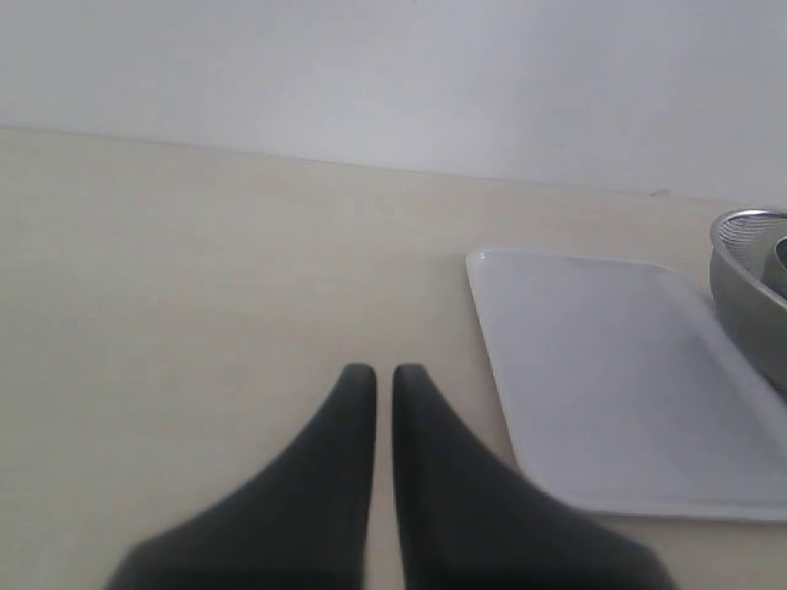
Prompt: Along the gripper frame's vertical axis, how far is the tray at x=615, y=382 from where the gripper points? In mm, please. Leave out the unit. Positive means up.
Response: -143

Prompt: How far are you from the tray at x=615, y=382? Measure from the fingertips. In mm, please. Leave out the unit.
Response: 327

